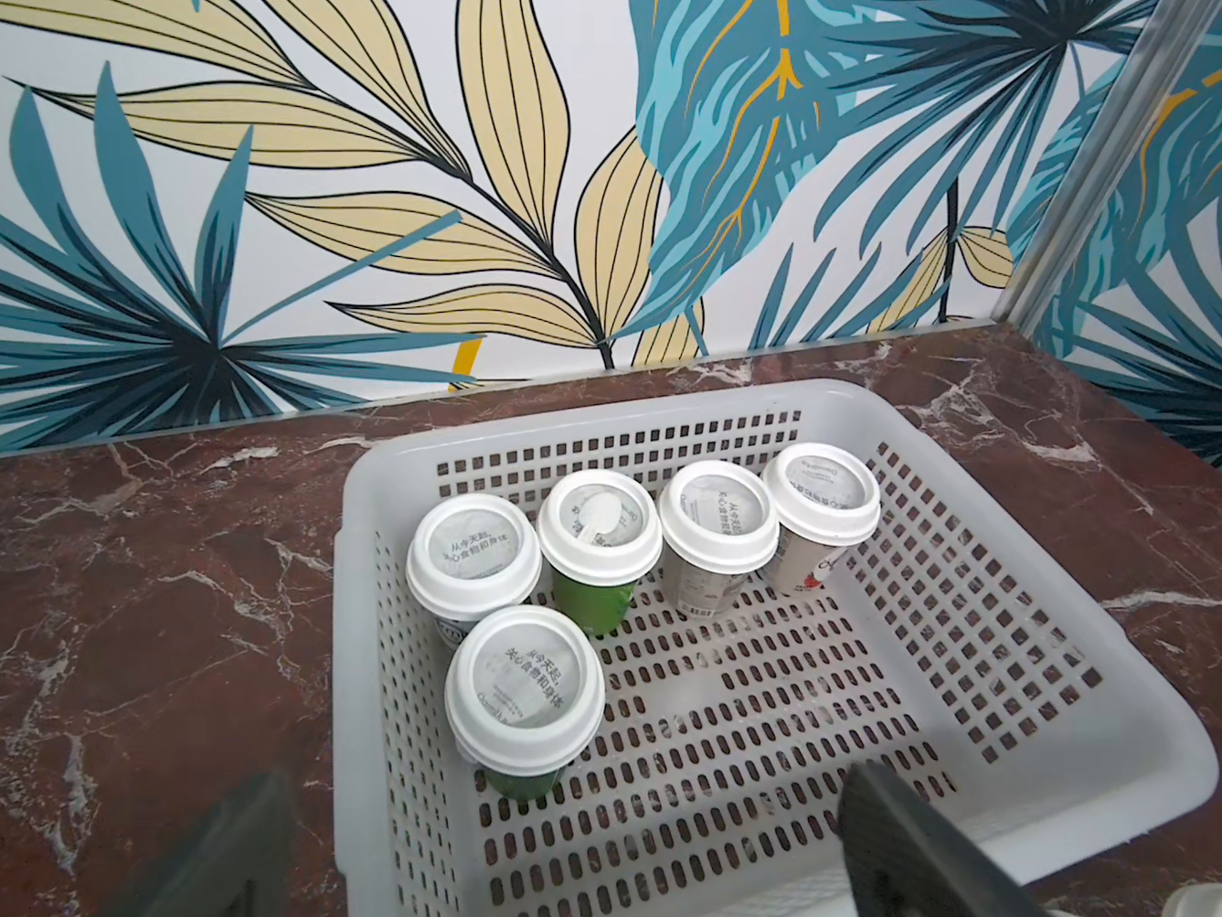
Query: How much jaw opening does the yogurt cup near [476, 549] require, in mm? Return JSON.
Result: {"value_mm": 69}
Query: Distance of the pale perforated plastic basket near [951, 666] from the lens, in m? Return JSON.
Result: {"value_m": 0.358}
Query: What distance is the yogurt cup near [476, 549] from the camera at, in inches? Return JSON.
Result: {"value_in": 13.3}
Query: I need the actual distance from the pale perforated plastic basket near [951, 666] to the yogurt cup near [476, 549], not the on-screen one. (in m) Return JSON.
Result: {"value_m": 0.283}
